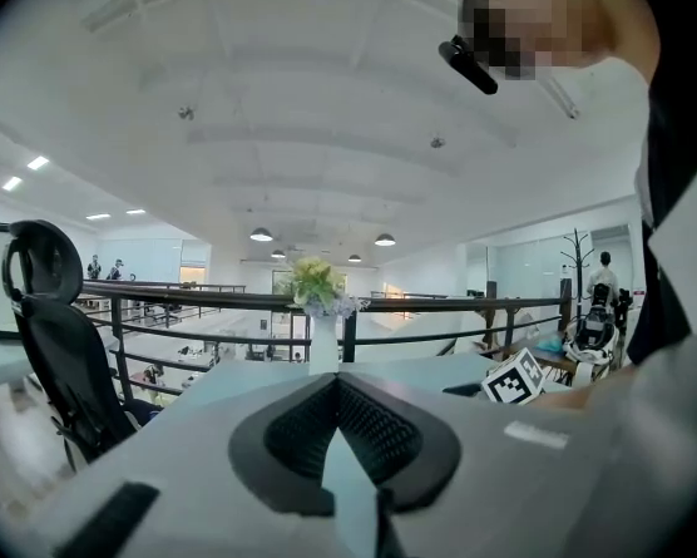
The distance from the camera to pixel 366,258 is 678 cm.
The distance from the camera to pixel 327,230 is 637 cm.
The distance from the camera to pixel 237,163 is 332 cm.
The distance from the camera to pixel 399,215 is 583 cm.
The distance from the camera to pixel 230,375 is 53 cm.
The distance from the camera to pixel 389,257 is 662 cm.
